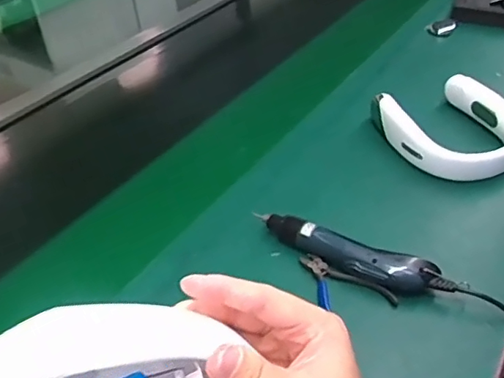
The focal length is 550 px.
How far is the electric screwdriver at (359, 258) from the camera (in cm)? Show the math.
Edge pixels: (253, 215), (462, 285)
True size parallel to the image plane ≈ 25.3 cm
Size in pixels = sqrt((462 - 253)^2 + (285 - 215)^2) = 220 px
Distance = focal length * true size / size in pixels = 550 * 25.3 / 220 = 63.2 cm
